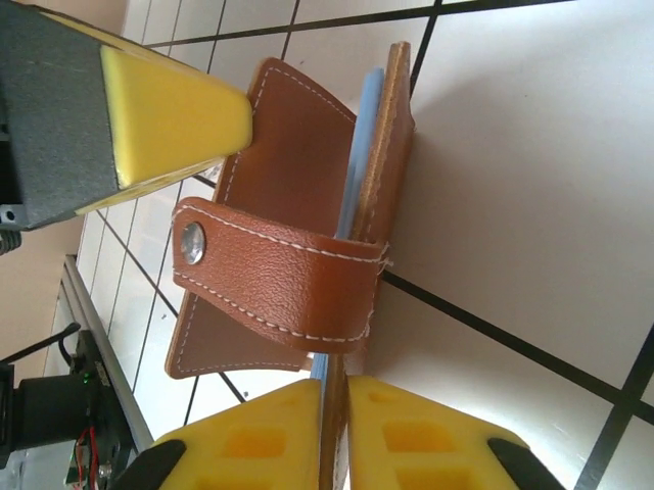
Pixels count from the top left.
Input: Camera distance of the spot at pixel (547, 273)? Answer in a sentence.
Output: That's 11.3cm.
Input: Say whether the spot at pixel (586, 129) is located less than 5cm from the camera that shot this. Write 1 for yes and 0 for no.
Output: 0
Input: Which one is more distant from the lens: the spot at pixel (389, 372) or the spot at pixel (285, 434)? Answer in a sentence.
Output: The more distant is the spot at pixel (389, 372).
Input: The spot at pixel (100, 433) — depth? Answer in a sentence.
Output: It's roughly 36.9cm from the lens.
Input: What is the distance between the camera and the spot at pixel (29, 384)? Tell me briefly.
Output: Maybe 36.8cm.
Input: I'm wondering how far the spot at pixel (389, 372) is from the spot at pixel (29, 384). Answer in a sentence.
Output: My estimate is 37.7cm.
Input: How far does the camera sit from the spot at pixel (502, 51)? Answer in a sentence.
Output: I'd estimate 12.9cm.
